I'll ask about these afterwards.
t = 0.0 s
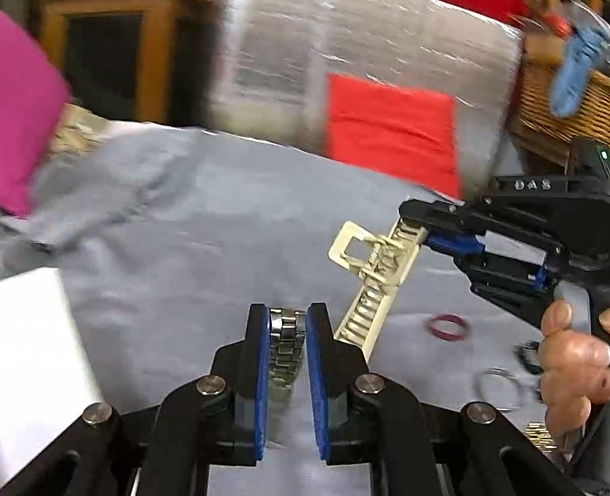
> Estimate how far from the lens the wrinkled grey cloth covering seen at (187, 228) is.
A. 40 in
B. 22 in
B.
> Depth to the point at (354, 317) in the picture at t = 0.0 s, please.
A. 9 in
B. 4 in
A.
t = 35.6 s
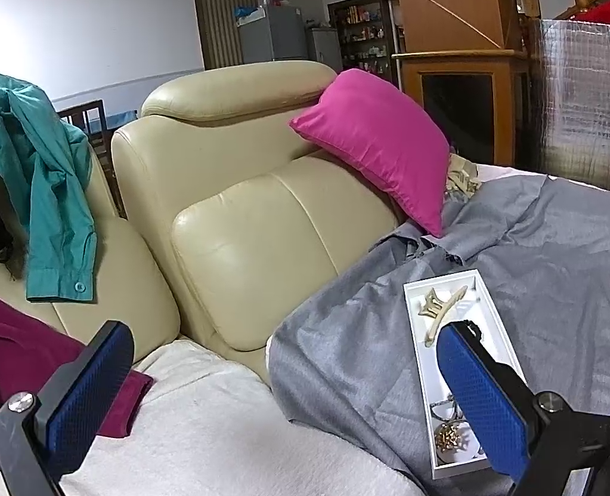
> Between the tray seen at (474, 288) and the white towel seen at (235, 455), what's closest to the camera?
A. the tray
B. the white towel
B.
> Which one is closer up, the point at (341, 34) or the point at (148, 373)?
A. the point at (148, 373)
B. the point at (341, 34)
A.
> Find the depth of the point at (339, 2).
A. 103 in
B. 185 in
B.
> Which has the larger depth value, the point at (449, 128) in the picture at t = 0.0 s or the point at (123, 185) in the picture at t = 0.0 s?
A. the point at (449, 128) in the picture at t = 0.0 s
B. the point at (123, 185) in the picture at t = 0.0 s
A.
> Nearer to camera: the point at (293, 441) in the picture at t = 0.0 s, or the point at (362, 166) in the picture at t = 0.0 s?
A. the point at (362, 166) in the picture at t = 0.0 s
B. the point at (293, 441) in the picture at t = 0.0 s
B.
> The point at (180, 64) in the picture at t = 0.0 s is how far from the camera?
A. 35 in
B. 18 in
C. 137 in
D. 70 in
A.
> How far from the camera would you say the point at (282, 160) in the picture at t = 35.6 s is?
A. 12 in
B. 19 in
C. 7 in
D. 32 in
D.
